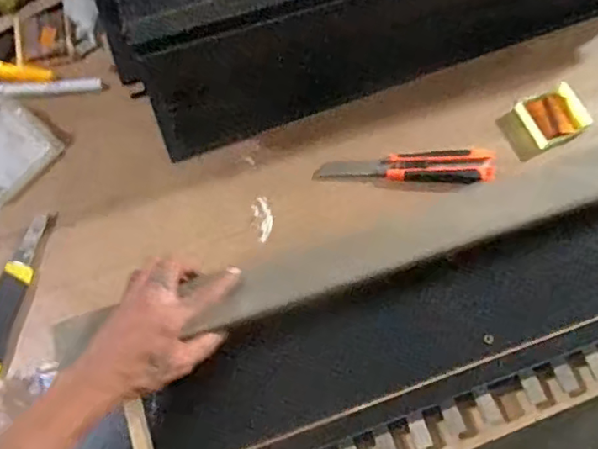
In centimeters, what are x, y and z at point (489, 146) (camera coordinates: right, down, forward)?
(23.0, -9.2, 68.6)

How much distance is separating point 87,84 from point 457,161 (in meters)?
0.47

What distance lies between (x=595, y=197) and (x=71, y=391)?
1.739 ft

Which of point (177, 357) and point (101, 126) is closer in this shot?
point (177, 357)

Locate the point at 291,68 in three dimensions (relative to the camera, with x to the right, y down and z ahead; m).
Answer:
(-0.007, -0.181, 0.685)

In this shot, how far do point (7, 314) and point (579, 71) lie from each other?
2.419ft

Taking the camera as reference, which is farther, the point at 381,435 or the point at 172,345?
the point at 381,435

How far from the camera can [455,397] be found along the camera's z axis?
0.57m

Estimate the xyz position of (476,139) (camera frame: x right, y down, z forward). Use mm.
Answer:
(217, -102, 693)

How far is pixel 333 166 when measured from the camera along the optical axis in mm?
688

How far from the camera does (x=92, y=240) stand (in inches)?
26.67

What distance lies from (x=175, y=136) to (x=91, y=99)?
5.14 inches

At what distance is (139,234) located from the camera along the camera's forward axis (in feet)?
2.23

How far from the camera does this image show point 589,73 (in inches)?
28.28

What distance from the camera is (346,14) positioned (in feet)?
2.19

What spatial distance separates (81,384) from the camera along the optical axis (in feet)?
1.50

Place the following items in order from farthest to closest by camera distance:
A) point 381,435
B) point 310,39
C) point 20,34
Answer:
point 20,34 → point 310,39 → point 381,435

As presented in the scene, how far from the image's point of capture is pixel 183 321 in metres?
0.50

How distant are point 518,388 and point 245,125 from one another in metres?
0.43

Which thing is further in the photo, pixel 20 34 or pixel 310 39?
pixel 20 34

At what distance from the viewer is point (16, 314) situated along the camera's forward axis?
64.4 centimetres

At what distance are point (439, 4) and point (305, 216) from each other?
0.29 meters

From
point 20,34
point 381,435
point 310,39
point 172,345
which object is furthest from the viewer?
point 20,34
